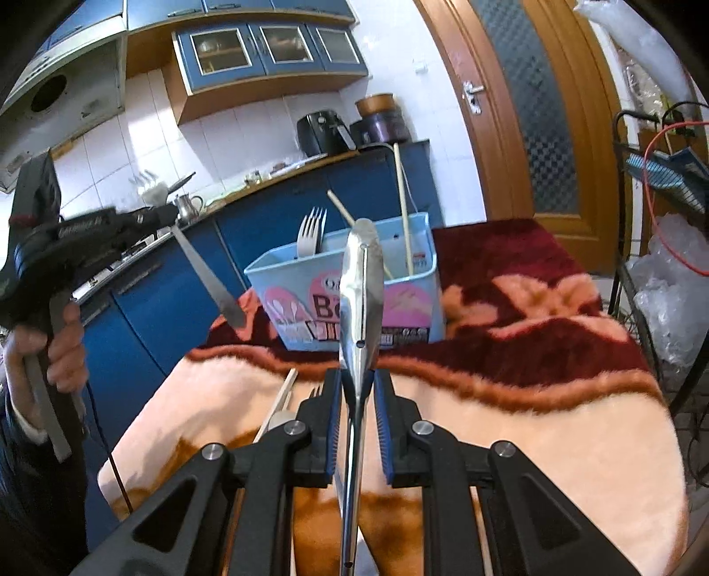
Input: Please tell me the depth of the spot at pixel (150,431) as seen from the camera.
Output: 0.246 metres, roughly.
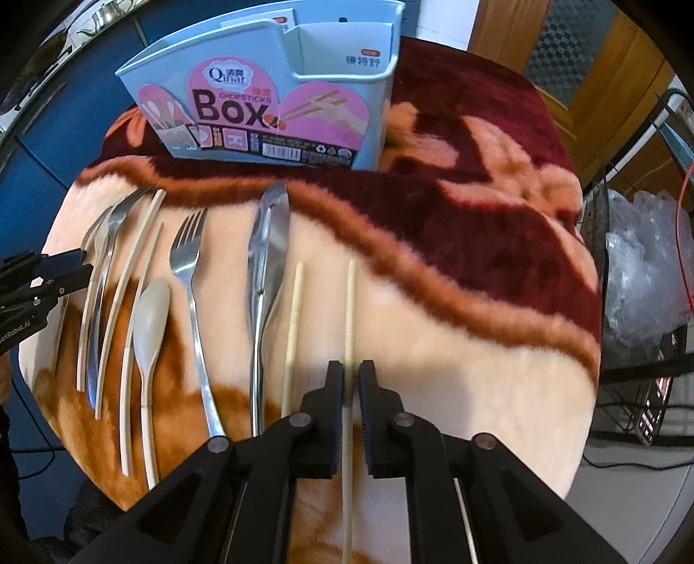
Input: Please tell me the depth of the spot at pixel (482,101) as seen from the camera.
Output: 0.184 metres, roughly.
